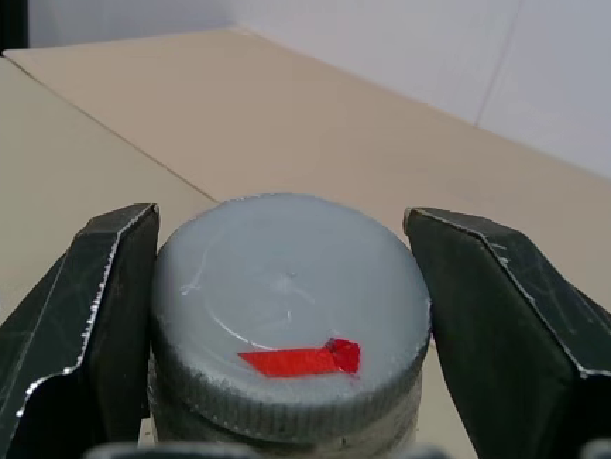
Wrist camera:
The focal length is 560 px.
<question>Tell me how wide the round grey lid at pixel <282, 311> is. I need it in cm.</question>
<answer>4.0cm.</answer>
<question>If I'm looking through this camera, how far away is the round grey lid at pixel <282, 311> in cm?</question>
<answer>7.7cm.</answer>
